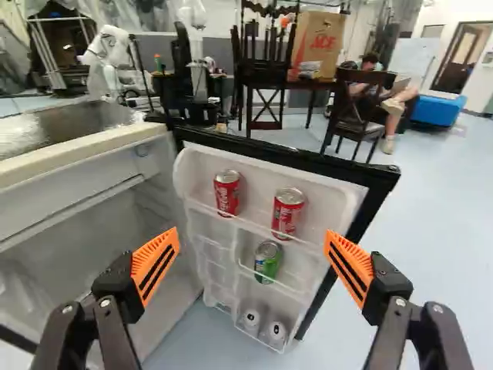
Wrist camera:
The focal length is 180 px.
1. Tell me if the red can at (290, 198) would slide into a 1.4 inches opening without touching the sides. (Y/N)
N.
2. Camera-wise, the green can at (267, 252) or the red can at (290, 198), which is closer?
The red can.
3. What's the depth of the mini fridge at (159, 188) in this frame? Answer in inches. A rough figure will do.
24 inches.
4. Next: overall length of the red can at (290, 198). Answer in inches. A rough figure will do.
4 inches.
